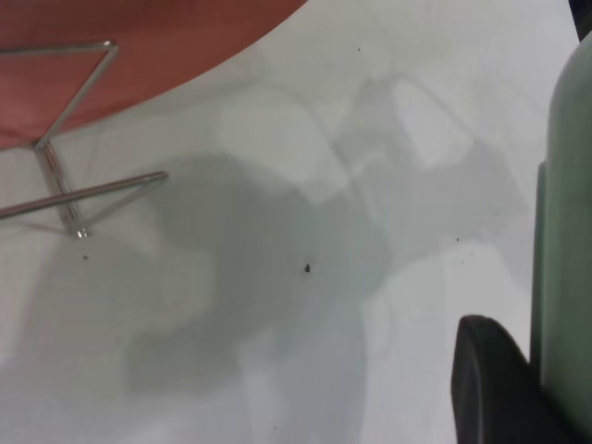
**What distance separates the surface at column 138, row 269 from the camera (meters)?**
It's about 0.254 m away.

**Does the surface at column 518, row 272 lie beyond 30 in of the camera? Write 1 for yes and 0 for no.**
0

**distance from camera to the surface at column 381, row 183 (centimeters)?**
The surface at column 381, row 183 sits about 37.5 cm away.

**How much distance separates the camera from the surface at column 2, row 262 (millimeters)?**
Looks like 218 mm.

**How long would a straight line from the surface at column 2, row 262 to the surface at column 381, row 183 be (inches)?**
Straight line: 9.2 in.

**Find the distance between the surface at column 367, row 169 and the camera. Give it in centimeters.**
Looks like 36.8 cm.

